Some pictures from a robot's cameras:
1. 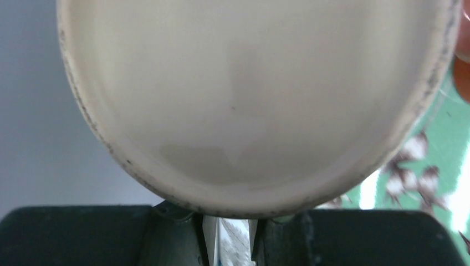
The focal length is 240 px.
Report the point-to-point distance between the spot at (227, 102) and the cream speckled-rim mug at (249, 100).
0.7 cm
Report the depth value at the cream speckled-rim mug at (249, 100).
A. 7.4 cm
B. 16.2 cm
A. 7.4 cm
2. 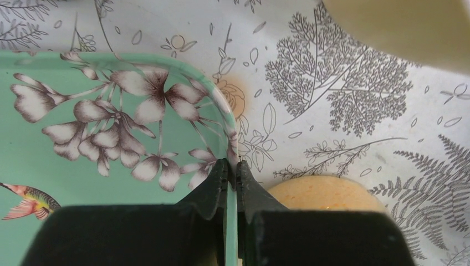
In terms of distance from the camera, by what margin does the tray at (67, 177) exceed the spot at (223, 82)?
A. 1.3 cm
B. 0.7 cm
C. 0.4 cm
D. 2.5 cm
D. 2.5 cm
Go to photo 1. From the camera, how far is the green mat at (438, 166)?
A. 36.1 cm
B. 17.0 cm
B. 17.0 cm
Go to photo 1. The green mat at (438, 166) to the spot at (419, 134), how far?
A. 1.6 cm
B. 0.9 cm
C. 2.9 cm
C. 2.9 cm
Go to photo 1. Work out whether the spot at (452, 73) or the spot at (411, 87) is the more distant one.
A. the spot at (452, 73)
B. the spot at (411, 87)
A. the spot at (452, 73)
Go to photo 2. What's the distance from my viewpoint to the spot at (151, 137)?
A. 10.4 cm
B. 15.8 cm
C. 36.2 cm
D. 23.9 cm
B. 15.8 cm
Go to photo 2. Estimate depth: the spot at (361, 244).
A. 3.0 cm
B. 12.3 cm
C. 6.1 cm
A. 3.0 cm
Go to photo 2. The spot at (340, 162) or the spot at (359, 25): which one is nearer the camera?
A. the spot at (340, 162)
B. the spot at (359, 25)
B. the spot at (359, 25)
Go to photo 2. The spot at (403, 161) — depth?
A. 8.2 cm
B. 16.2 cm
B. 16.2 cm
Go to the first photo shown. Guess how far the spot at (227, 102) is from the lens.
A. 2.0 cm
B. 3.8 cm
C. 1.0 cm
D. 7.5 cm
D. 7.5 cm
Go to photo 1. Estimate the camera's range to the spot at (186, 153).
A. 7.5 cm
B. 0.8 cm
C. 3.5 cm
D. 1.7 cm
A. 7.5 cm
